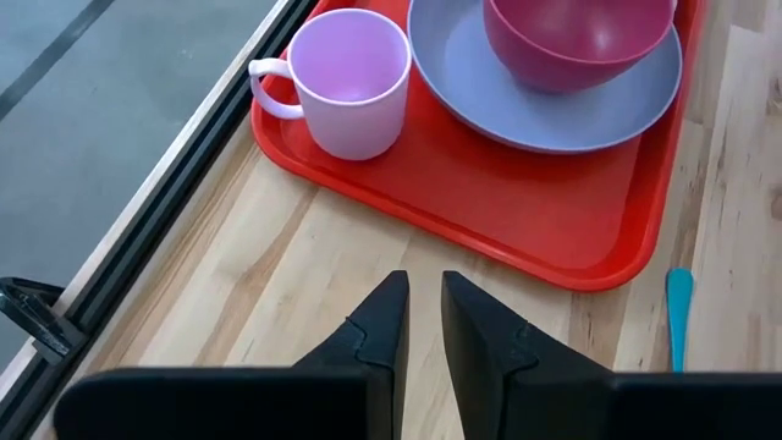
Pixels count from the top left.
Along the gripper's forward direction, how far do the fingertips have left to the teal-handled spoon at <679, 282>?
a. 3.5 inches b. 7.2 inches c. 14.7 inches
b. 7.2 inches
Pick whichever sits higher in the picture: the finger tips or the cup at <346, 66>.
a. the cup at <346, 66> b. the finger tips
a. the cup at <346, 66>
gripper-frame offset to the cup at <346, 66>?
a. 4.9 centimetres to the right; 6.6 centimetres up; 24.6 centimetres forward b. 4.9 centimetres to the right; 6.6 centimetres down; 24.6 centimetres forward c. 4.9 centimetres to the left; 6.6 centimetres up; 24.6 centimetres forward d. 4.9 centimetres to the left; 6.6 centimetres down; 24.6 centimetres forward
c. 4.9 centimetres to the left; 6.6 centimetres up; 24.6 centimetres forward
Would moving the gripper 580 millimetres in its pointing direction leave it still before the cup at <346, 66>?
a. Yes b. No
b. No
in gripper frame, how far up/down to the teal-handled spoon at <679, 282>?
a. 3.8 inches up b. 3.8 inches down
b. 3.8 inches down
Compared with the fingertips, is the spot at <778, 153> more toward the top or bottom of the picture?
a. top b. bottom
a. top
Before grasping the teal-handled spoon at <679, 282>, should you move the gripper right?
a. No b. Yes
b. Yes
